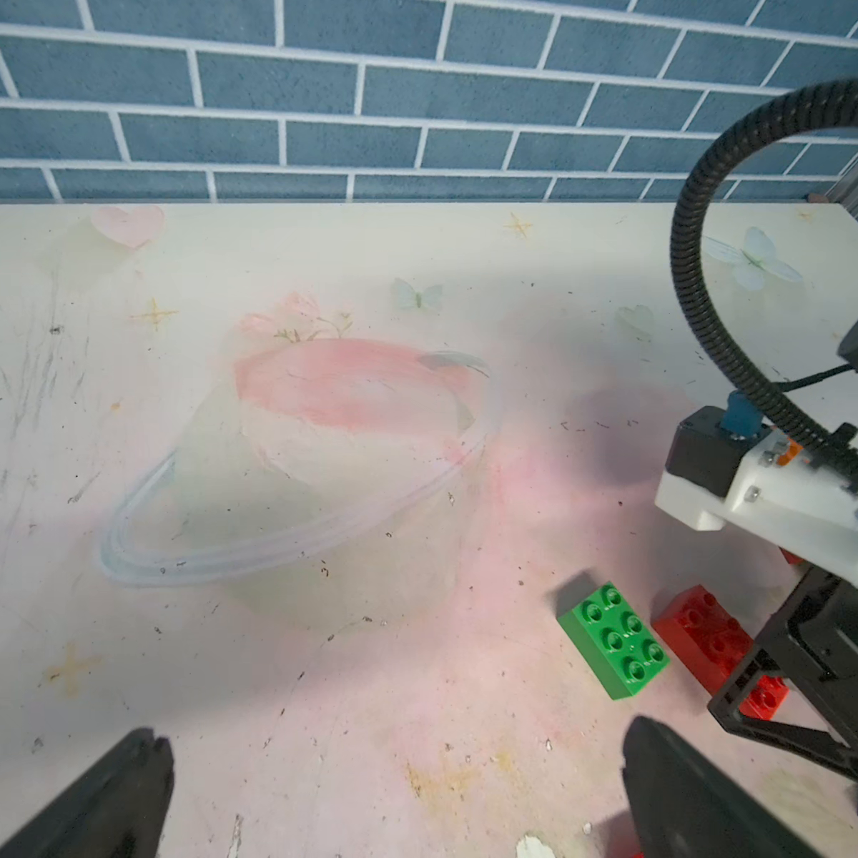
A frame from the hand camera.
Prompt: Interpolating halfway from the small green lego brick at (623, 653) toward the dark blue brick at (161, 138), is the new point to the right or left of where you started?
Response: left

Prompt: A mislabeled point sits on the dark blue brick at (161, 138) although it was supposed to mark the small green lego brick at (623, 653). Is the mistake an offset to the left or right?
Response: left

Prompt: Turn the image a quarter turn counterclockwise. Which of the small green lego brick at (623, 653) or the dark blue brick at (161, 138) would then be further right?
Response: the small green lego brick

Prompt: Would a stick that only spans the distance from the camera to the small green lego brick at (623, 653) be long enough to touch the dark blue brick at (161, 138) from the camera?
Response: no

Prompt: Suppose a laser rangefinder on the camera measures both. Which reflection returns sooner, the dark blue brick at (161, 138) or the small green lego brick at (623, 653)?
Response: the small green lego brick

